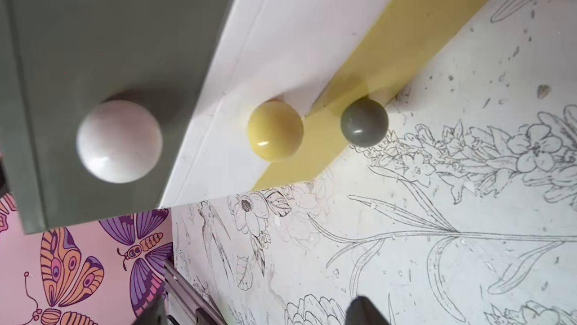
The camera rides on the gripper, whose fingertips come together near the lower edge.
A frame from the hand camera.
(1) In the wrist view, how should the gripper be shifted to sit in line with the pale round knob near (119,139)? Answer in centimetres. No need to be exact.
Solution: Left: 5 cm and up: 4 cm.
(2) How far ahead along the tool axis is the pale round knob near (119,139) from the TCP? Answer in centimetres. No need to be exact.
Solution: 3 cm.
